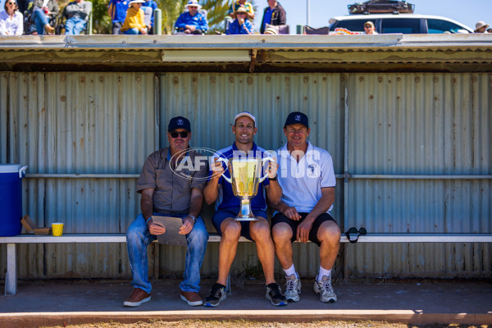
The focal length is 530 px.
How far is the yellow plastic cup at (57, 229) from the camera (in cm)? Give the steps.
Edge pixels: (57, 222), (57, 236)
Actual span ~ 14.3 cm
Apparent span = 236 - 222 = 14 px
Depth = focal length * actual span / apparent span = 530 * 14.3 / 14 = 541.4 cm
